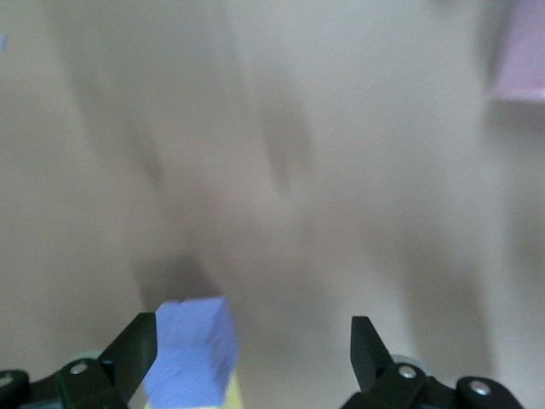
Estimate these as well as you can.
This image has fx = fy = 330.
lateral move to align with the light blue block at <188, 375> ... 52mm to the left
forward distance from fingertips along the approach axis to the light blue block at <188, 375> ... 66mm
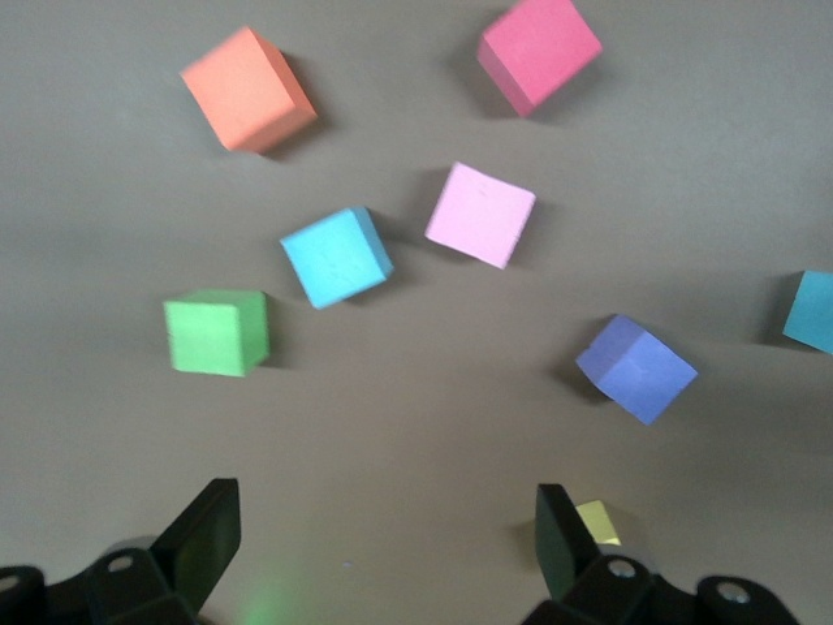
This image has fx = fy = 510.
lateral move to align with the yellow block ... 176mm to the right
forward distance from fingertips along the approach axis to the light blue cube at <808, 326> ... 275mm
